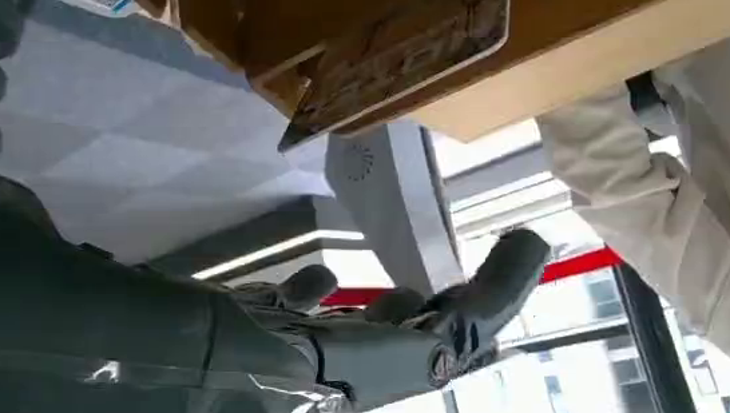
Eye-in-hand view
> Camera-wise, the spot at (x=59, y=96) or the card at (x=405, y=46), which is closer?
card at (x=405, y=46)
